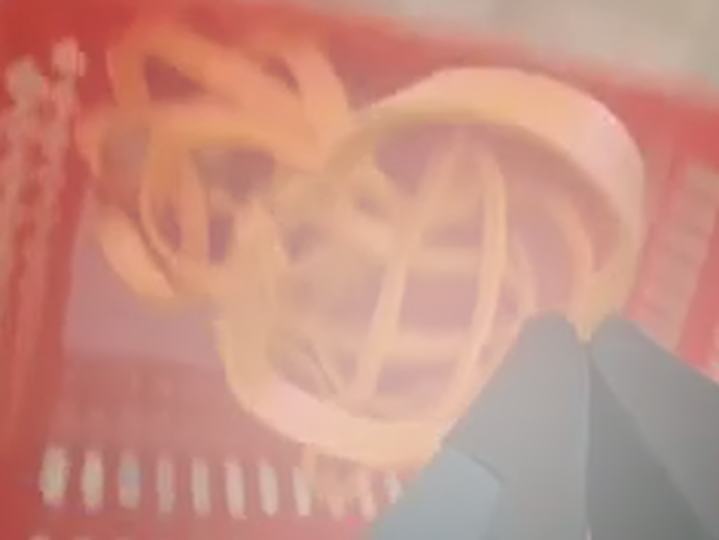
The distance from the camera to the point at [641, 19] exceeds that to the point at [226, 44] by 0.043 m.
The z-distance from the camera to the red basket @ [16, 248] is 0.166 m.
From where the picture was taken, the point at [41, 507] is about 0.197 m away.
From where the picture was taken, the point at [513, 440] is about 0.074 m away.
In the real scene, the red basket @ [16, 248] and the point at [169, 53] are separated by 0.040 m, point to point.
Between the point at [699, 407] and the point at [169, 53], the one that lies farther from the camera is the point at [169, 53].
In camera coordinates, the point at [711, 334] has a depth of 0.203 m.
